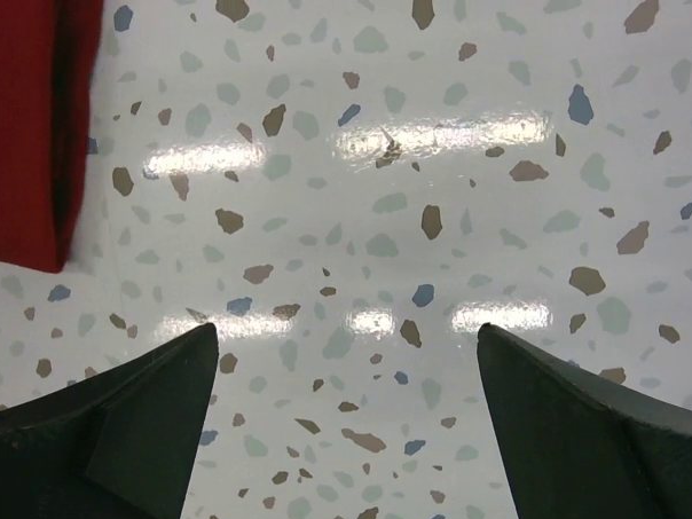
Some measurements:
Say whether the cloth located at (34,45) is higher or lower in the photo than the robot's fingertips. higher
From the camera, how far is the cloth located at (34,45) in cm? 24.9 cm
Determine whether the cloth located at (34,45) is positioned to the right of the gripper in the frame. no
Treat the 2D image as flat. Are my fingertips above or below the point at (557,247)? below
